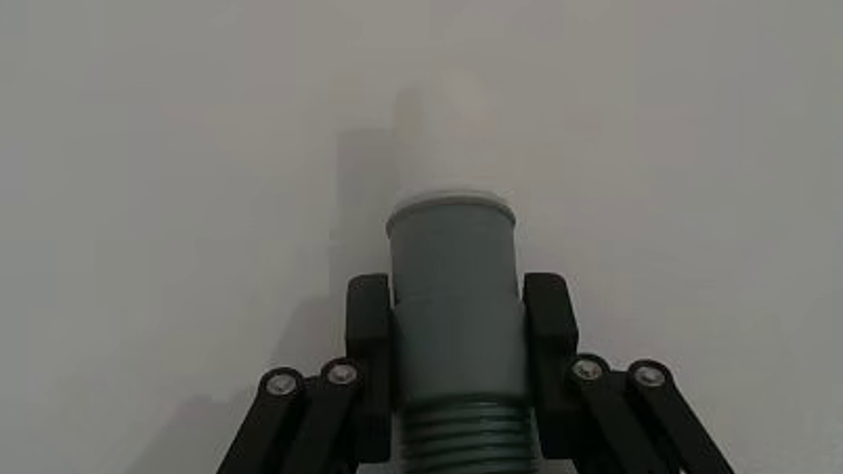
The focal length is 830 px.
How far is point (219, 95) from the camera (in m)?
0.18
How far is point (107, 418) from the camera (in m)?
0.15
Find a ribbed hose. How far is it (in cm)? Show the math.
Pixel: (456, 437)
Opposite edges: (402, 441), (530, 435)
Apparent span = √((530 − 402)² + (441 − 435)²) = 128 px
True span ≈ 2.2 cm
Distance from the camera = focal length × true span ÷ apparent span = 830 × 2.2 ÷ 128 = 14.3 cm
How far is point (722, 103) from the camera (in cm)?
18.2
